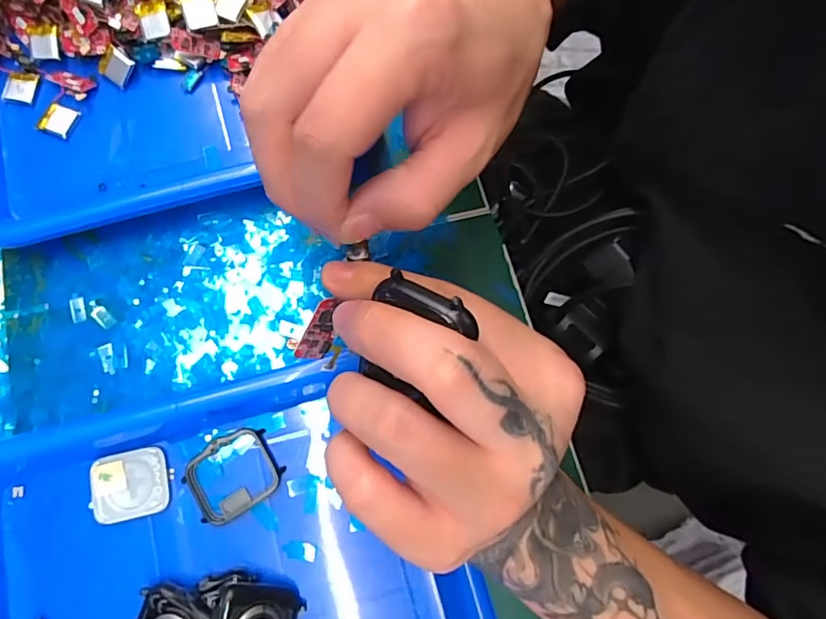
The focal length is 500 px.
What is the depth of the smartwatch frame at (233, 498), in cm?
26.9
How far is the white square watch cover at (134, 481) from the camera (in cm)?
26.5
